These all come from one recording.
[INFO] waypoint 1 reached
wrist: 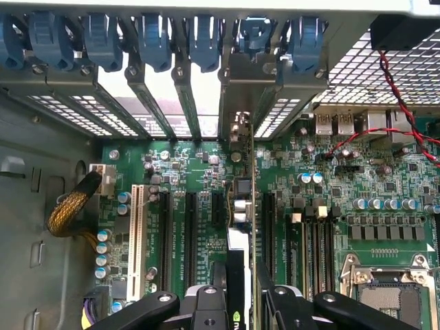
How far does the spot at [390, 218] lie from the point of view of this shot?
It's roughly 220 millimetres from the lens.
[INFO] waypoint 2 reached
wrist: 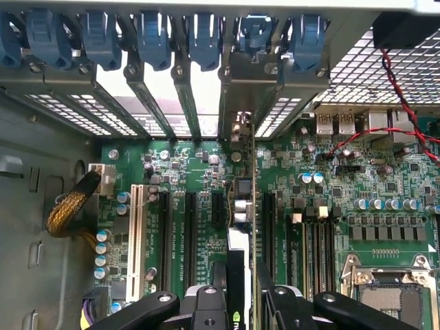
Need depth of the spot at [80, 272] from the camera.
Looks like 200 millimetres.
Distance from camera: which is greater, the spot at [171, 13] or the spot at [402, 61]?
I think the spot at [402, 61].
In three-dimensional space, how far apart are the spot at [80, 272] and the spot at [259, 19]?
Somewhere around 204 millimetres.
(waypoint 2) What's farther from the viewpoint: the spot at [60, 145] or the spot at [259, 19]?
The farther one is the spot at [60, 145].
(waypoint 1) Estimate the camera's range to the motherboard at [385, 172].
That's 224 millimetres.
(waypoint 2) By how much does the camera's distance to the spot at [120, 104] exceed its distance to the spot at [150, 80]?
The spot at [120, 104] is 28 millimetres farther back.
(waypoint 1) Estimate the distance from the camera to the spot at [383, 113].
About 202 millimetres from the camera.
